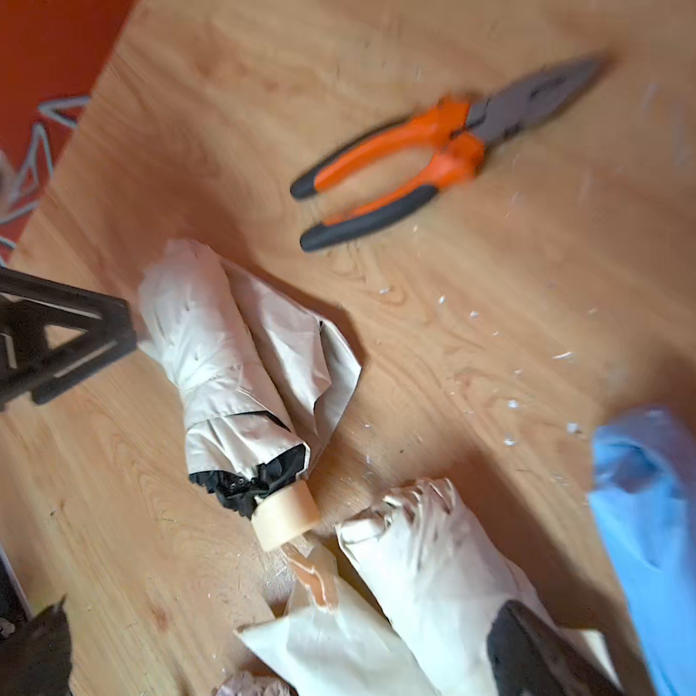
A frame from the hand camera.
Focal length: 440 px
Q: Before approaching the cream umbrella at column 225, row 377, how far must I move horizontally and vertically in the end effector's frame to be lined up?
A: It's 36 millimetres left and 23 millimetres down in the gripper's frame.
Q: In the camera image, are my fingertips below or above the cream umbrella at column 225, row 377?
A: In the camera image, the fingertips are below the cream umbrella at column 225, row 377.
